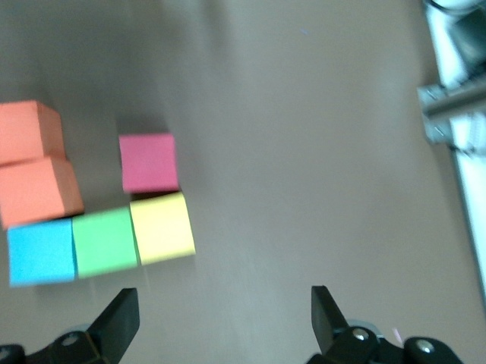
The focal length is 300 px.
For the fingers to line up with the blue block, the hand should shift 196 mm left.
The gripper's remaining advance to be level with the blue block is 136 mm.
